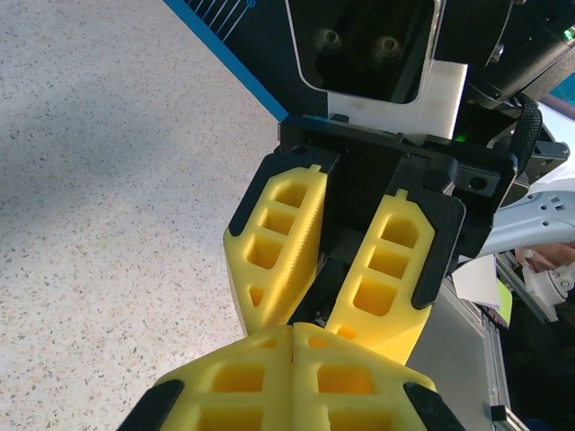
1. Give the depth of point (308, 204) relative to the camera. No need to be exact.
0.12 m
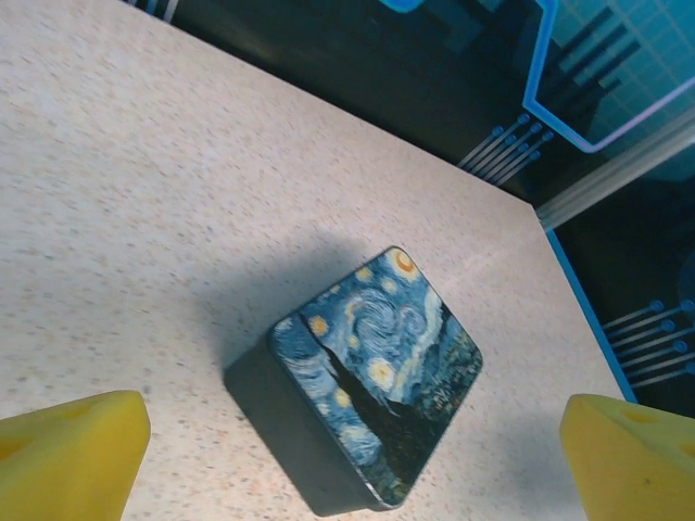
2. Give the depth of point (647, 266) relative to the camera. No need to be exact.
0.74 m
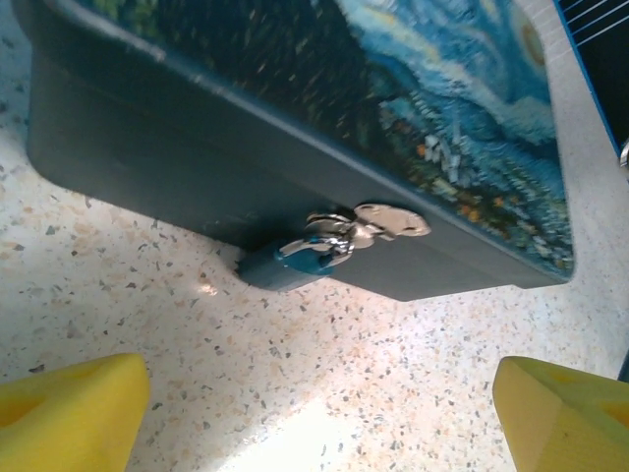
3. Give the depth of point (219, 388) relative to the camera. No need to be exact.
0.13 m
